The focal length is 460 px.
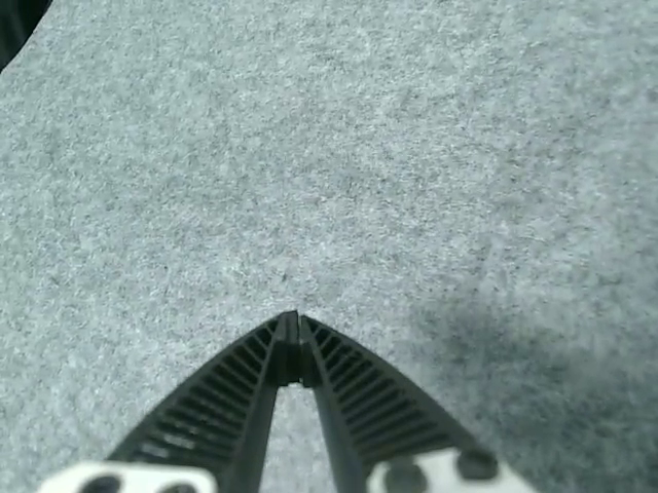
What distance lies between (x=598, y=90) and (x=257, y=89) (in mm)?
164

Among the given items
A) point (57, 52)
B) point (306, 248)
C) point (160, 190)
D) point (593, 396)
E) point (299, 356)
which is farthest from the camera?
point (57, 52)

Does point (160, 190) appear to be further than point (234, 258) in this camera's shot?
Yes

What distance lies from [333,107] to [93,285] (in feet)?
0.516

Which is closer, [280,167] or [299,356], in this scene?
[299,356]

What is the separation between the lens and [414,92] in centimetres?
21.8

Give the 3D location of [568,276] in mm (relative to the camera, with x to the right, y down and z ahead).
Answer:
(87, 11, 168)

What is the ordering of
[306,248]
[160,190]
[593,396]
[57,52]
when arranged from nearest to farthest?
[593,396]
[306,248]
[160,190]
[57,52]

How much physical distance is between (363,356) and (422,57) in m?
0.170

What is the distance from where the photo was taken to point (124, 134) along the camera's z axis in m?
0.281

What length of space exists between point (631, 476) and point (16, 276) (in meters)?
0.307

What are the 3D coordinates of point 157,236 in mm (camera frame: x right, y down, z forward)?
(-89, -5, 244)

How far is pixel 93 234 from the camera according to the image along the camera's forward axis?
26.1cm

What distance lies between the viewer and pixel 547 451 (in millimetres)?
152

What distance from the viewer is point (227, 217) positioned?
0.760 feet

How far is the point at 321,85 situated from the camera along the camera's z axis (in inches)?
9.43

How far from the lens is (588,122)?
0.606 ft

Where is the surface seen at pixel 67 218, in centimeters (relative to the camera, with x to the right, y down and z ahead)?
(-15.2, -1.7, 27.3)

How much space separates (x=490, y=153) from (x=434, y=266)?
2.12 inches

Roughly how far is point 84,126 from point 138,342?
0.156 m

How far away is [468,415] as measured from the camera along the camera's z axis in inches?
6.43

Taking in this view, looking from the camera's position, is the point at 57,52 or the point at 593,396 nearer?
the point at 593,396

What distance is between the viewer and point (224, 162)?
0.804 ft
